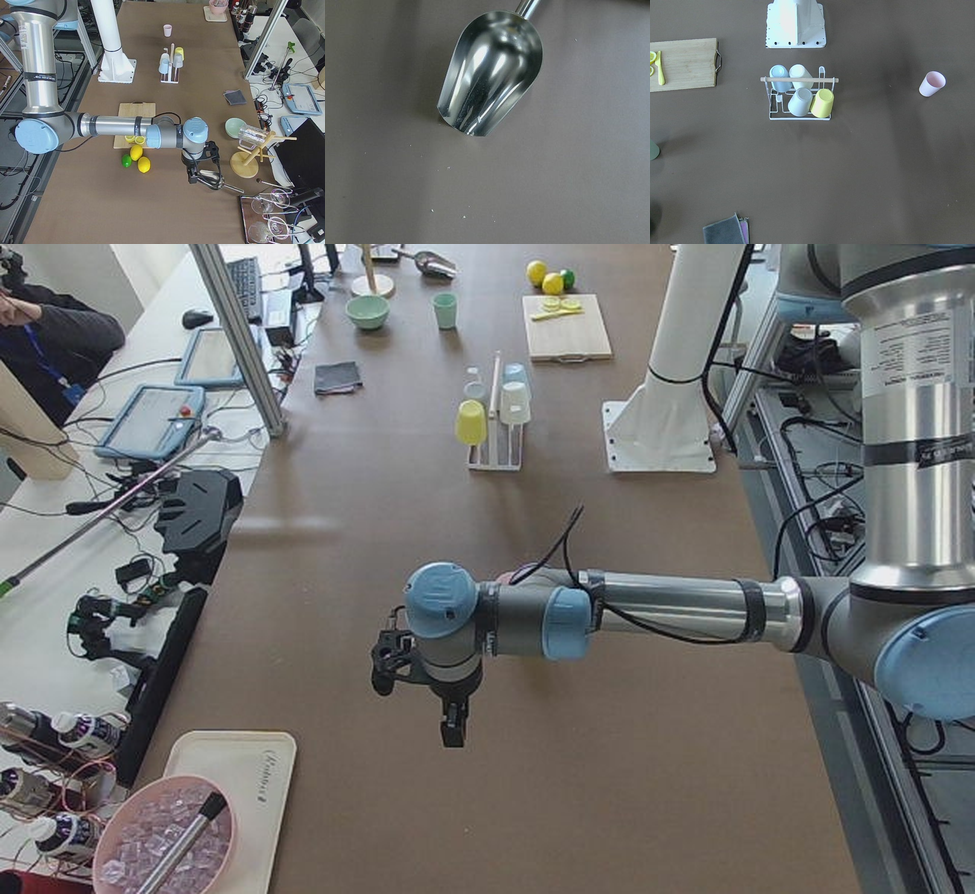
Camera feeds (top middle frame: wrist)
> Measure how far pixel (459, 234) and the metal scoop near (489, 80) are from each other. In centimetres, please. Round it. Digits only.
19
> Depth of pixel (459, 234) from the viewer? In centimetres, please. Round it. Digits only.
34
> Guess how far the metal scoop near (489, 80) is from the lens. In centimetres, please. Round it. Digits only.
32
